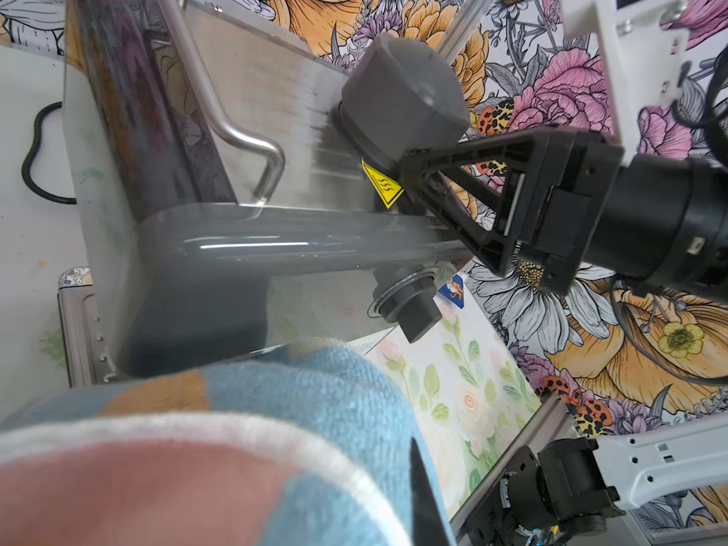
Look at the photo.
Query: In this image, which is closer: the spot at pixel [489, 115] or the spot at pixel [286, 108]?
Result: spot at pixel [286, 108]
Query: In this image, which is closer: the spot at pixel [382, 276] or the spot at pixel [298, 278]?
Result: spot at pixel [298, 278]
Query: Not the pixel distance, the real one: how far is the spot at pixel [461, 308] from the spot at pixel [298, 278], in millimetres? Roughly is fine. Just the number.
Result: 554
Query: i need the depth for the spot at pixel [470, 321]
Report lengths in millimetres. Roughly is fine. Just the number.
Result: 658
